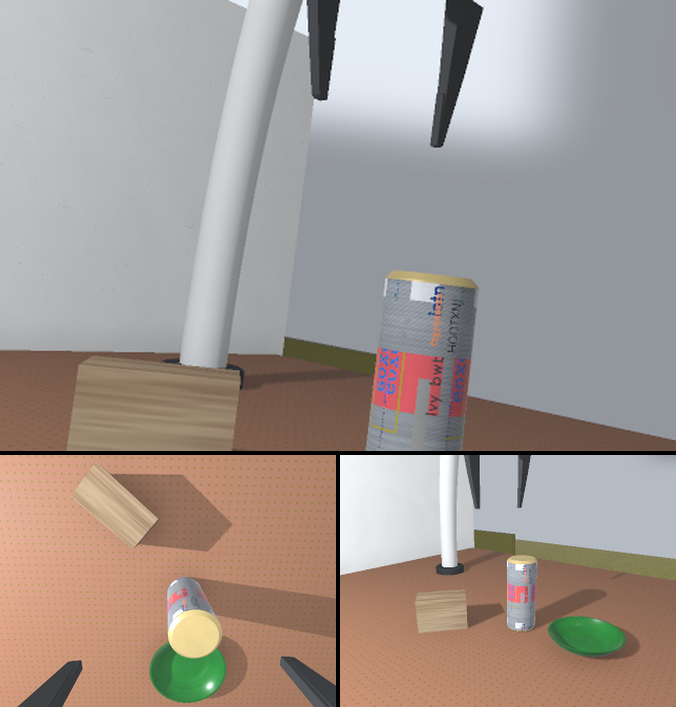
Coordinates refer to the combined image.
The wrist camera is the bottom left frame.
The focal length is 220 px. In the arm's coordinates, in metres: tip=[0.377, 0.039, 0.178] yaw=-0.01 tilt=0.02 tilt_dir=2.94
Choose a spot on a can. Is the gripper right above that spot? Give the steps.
Can: pixel (191, 620)
Going straight down, the gripper lands at: (171, 572)
Offset right in the picture ~ 0.014 m
Offset up in the picture ~ -0.016 m
Picture right, in the arm's axes = (cos(yaw), sin(yaw)) = (cos(-0.01), sin(-0.01)) = (1.000, -0.010)
Picture up, in the arm's axes = (-sin(yaw), cos(yaw)) = (0.010, 1.000)
Move = offset right * picture right + offset up * picture up = 0.014 * (1.000, -0.010) + (-0.016) * (0.010, 1.000) = (0.014, -0.016) m
Target = tip + move = (0.377, 0.039) + (0.014, -0.016) = (0.391, 0.023) m
Distance to move = sqrt(0.014**2 + (-0.016)**2) = 0.021 m
Lined up (within 0.02 m)? 0.021 >= 0.02, so no
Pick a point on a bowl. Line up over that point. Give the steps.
Bowl: pixel (186, 674)
Going straight down, the gripper lands at: (171, 572)
Offset right in the picture ~ 0.025 m
Offset up in the picture ~ -0.180 m
Picture right, in the arm's axes = (cos(yaw), sin(yaw)) = (cos(-0.01), sin(-0.01)) = (1.000, -0.010)
Picture up, in the arm's axes = (-sin(yaw), cos(yaw)) = (0.010, 1.000)
Move = offset right * picture right + offset up * picture up = 0.025 * (1.000, -0.010) + (-0.180) * (0.010, 1.000) = (0.023, -0.180) m
Target = tip + move = (0.377, 0.039) + (0.023, -0.180) = (0.400, -0.141) m
Distance to move = sqrt(0.023**2 + (-0.180)**2) = 0.181 m
Lined up before moving (within 0.02 m)? 0.181 >= 0.02, so no
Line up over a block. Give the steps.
Block: pixel (114, 506)
Going straight down, the gripper lands at: (171, 572)
Offset right in the picture ~ -0.066 m
Offset up in the picture ~ 0.091 m
Picture right, in the arm's axes = (cos(yaw), sin(yaw)) = (cos(-0.01), sin(-0.01)) = (1.000, -0.010)
Picture up, in the arm's axes = (-sin(yaw), cos(yaw)) = (0.010, 1.000)
Move = offset right * picture right + offset up * picture up = -0.066 * (1.000, -0.010) + 0.091 * (0.010, 1.000) = (-0.065, 0.092) m
Target = tip + move = (0.377, 0.039) + (-0.065, 0.092) = (0.312, 0.131) m
Distance to move = sqrt((-0.065)**2 + 0.092**2) = 0.113 m
Lined up before moving (within 0.02 m)? 0.113 >= 0.02, so no
